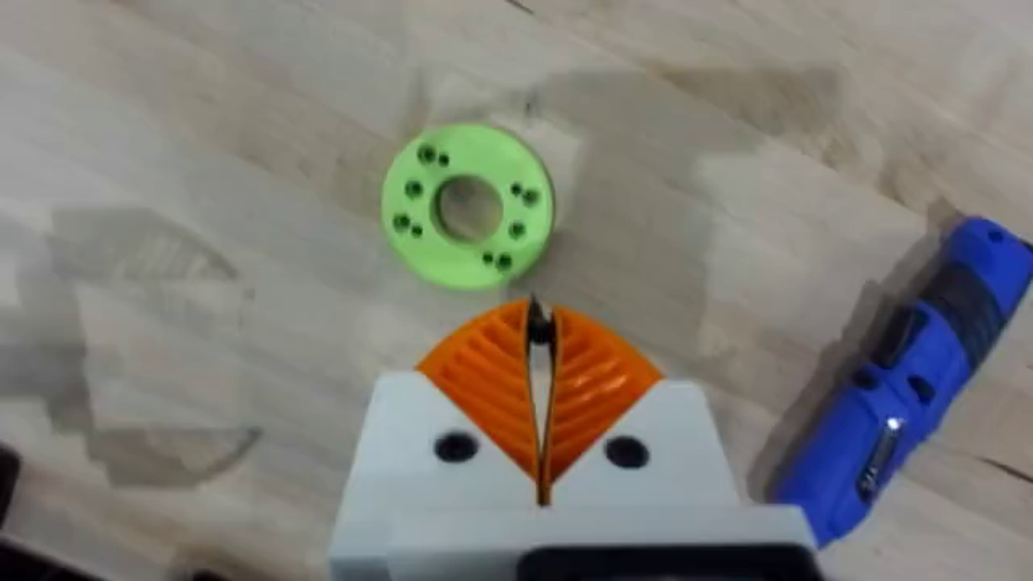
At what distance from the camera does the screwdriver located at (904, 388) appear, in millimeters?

311 millimeters

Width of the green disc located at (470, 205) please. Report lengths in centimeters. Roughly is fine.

9 centimeters

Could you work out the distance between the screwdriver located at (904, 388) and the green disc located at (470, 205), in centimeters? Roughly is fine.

25 centimeters

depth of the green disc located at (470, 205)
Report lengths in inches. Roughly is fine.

13 inches

